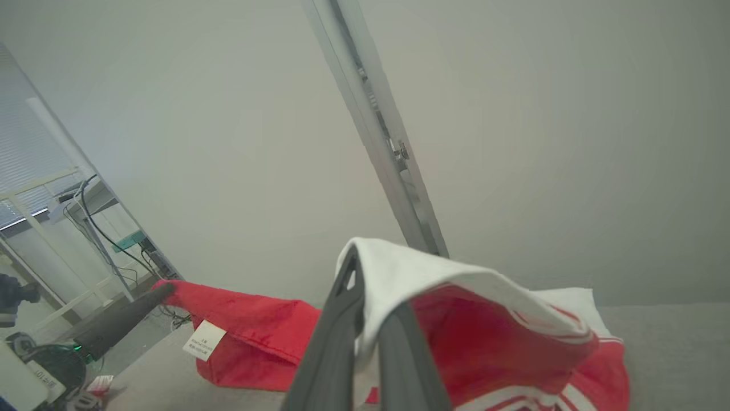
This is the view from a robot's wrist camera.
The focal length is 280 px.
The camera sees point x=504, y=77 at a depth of 359 mm.
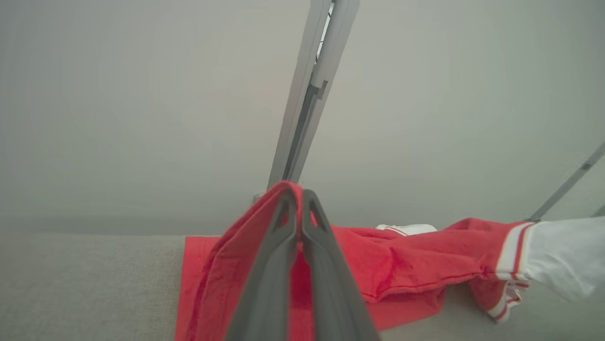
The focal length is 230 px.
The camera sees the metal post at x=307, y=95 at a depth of 422 mm.
